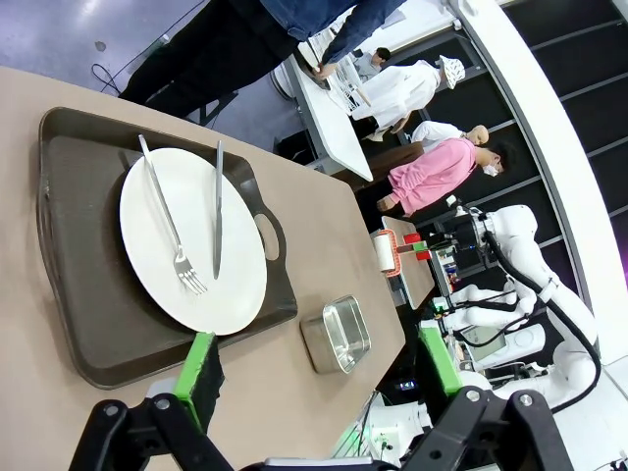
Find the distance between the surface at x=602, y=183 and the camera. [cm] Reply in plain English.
The surface at x=602, y=183 lies at roughly 338.0 centimetres from the camera.
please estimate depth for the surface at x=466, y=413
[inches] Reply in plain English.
The surface at x=466, y=413 is at a depth of 3.5 inches.
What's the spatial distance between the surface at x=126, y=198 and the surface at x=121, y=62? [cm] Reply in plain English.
A straight line from the surface at x=126, y=198 to the surface at x=121, y=62 would be 167.6 centimetres long.
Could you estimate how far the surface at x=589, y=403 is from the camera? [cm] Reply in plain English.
The surface at x=589, y=403 sits 272.0 centimetres from the camera.
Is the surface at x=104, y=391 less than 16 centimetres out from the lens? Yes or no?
no
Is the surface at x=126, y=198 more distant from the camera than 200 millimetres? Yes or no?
yes
